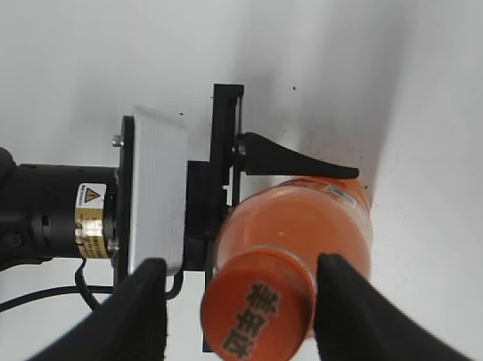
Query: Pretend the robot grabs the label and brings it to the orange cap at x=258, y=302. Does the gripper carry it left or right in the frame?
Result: right
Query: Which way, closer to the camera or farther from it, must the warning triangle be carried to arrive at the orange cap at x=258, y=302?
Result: closer
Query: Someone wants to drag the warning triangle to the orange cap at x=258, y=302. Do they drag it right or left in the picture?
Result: right
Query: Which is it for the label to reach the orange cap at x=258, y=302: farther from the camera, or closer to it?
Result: closer
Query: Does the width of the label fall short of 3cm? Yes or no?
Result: yes
